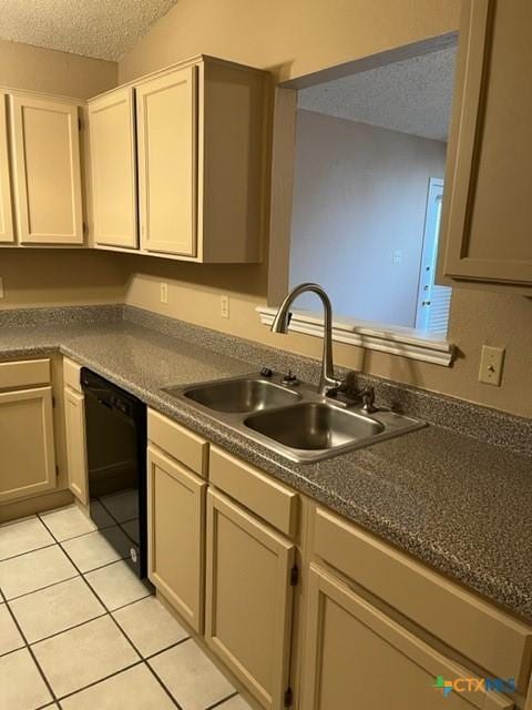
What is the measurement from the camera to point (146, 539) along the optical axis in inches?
84.4

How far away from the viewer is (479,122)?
45.9 inches

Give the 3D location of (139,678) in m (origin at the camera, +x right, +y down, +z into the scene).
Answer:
(-0.43, 1.09, 1.82)

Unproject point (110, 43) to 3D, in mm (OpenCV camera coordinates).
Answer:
(-855, -1707, 2949)

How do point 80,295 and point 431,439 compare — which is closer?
point 431,439

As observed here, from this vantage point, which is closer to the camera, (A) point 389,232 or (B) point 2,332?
(B) point 2,332

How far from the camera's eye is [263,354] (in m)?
2.41

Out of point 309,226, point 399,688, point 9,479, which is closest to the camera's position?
point 399,688

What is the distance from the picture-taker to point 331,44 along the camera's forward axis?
1941mm

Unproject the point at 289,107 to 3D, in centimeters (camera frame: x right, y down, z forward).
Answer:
(10, -104, 225)

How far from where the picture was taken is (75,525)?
2.74m

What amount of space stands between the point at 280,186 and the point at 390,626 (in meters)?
1.76

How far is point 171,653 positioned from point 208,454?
809mm

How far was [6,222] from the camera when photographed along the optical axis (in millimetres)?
2770

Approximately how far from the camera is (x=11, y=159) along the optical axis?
8.96 feet

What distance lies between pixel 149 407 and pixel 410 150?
3.85 meters

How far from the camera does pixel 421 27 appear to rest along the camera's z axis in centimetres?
164

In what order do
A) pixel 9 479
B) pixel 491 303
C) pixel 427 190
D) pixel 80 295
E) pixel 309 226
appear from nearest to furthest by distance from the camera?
1. pixel 491 303
2. pixel 9 479
3. pixel 80 295
4. pixel 309 226
5. pixel 427 190

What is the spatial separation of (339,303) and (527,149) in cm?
347

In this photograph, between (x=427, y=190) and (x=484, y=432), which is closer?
(x=484, y=432)

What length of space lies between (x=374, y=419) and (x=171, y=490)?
0.76 metres

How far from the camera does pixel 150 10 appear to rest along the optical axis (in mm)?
2666

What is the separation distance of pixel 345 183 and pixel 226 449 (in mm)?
3318
